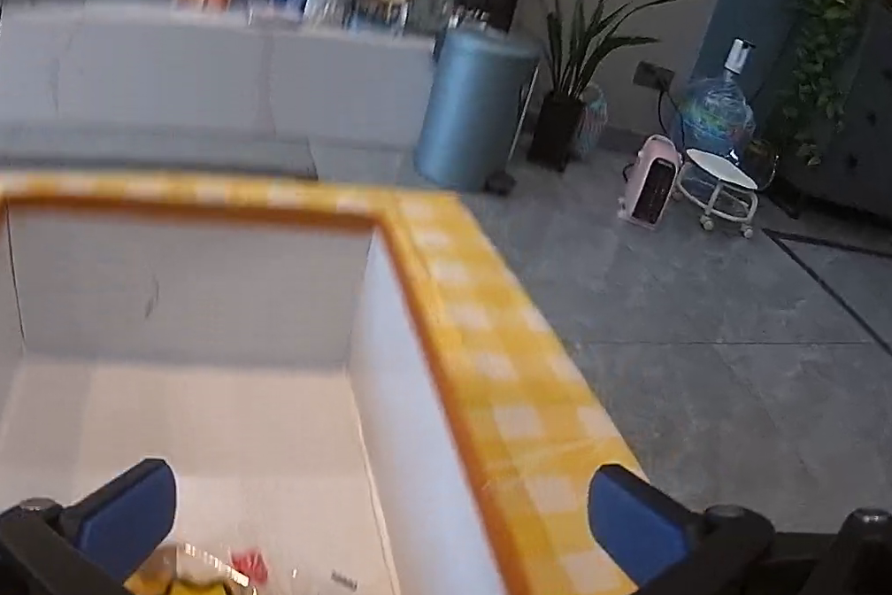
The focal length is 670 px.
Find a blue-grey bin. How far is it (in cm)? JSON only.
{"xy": [485, 67], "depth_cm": 153.4}
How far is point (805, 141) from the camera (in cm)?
212.0
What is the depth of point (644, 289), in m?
1.472
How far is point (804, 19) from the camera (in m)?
1.982
